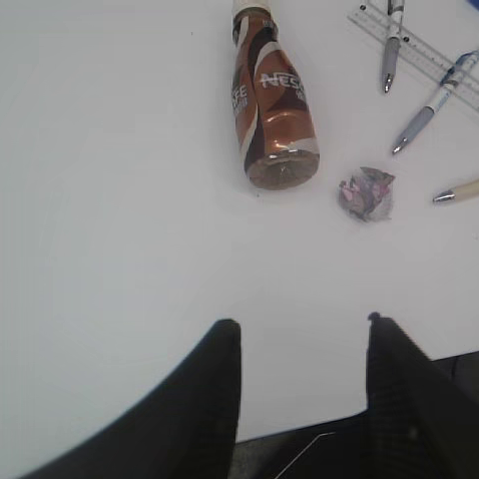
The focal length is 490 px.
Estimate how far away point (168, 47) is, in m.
0.425
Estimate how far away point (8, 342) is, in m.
0.330
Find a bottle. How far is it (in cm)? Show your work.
Pixel: (274, 125)
Edge pixels: (233, 100), (302, 85)
Apparent size = √((302 − 233)² + (100 − 85)²) = 71 px
True size ≈ 5.3 cm
Depth = focal length × true size / apparent size = 490 × 5.3 / 71 = 36.6 cm
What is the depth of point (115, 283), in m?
0.351
